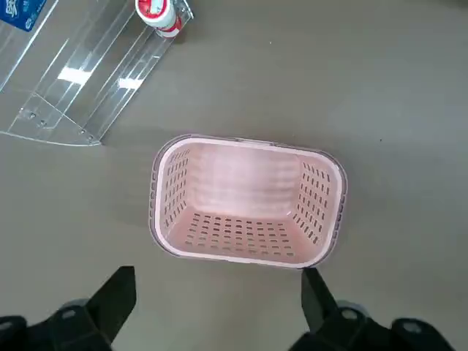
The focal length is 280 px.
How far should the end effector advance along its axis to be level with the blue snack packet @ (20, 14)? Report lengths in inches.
7.9 in forward.
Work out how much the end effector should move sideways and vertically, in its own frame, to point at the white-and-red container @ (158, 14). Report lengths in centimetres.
You'd move 11.4 cm to the left and 26.6 cm up.
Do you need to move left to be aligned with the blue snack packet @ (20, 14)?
Yep
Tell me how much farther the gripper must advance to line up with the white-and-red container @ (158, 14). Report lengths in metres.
Around 0.306 m to go.
